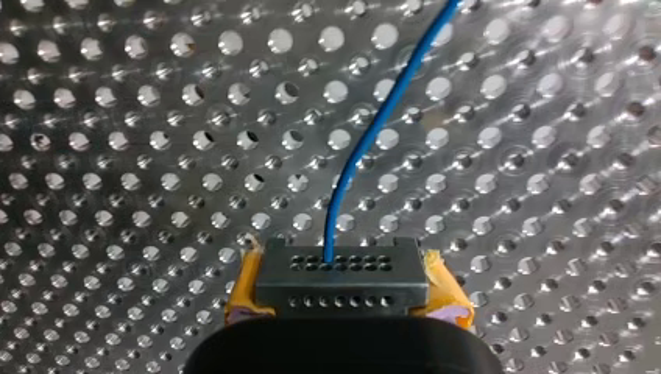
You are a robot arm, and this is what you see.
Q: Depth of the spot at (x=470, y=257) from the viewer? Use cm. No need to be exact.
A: about 21 cm
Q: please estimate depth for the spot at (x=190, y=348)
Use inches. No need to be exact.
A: about 10 in
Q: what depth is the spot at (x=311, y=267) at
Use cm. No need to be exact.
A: about 12 cm
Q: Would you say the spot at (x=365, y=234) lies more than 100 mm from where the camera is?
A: yep
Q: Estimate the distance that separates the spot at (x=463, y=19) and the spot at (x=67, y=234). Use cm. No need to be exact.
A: about 21 cm
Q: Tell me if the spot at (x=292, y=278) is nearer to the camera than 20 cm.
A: yep
